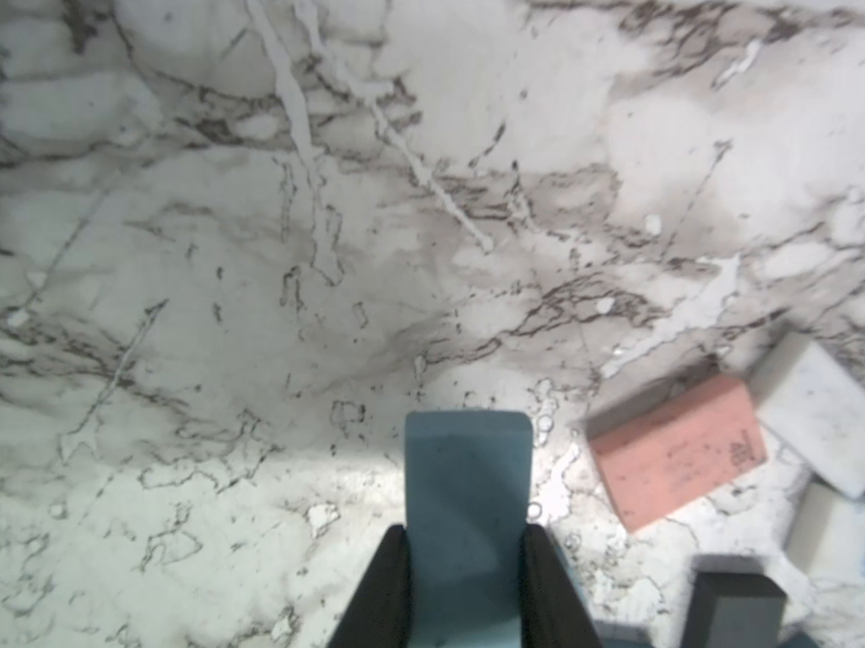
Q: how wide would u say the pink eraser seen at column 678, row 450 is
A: 1.0 inches
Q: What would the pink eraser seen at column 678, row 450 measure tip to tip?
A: 1.7 inches
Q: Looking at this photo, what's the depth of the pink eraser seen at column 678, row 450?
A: 4.6 inches
